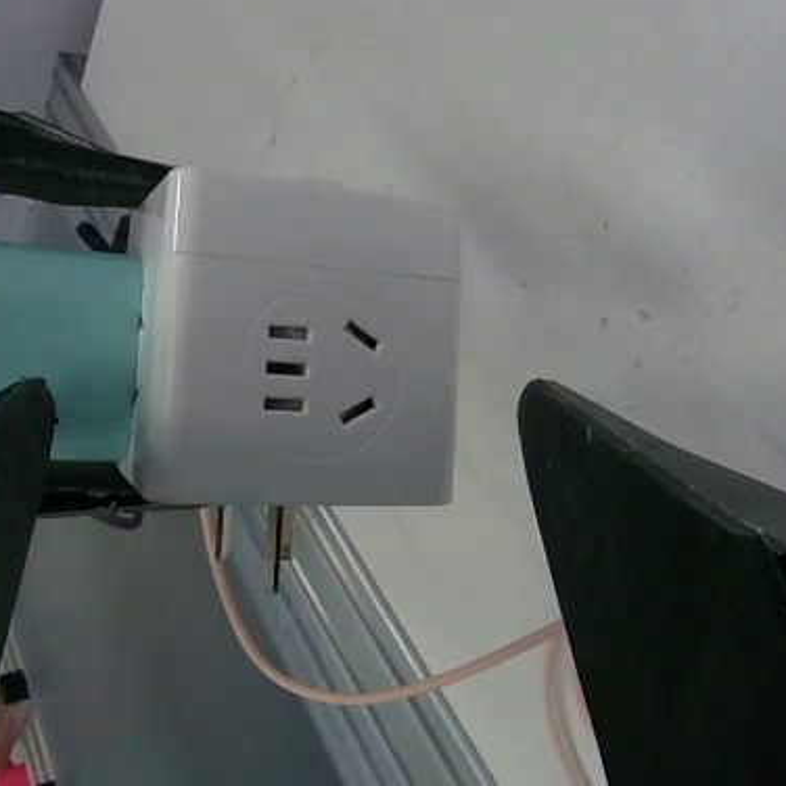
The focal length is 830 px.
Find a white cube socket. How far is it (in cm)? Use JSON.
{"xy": [297, 373], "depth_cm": 14.8}
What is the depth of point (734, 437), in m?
0.248
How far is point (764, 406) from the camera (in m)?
0.241
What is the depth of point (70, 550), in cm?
70.6
